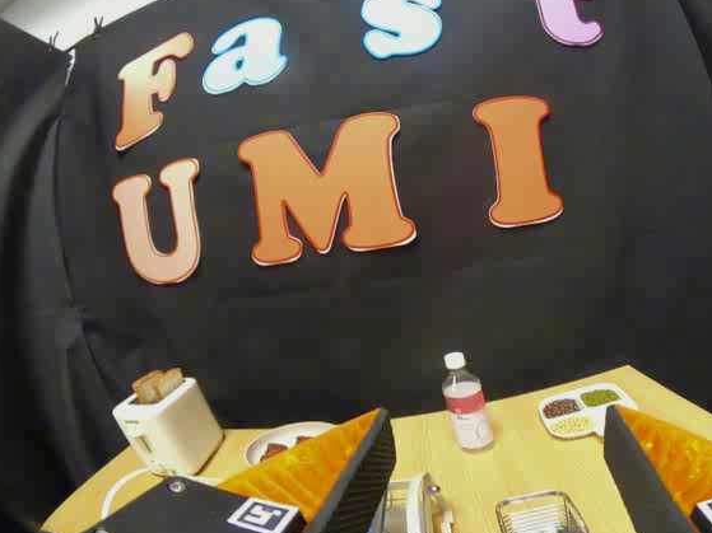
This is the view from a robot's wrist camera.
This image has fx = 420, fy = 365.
Is it the case that the white toaster at (166,422) is closer to the camera than the point at (437,124)?
Options: No | Yes
Answer: Yes
how far away is the point at (575,31) from the camera in this shot
Options: 424mm | 702mm
Answer: 702mm
How far apart, point to point, are the point at (437,124) and the point at (704,417)?
Options: 774mm | 377mm | 1591mm | 3269mm
Answer: 774mm
What depth would a depth sensor at the camera report for the divided snack dish at (583,411)?
Options: 553mm | 307mm
Answer: 553mm
what depth is the point at (451,103) at
Options: 769mm | 1441mm
Answer: 769mm
Does the gap between the lens and the point at (382,94) exceed 2000mm?
Options: Yes | No
Answer: No
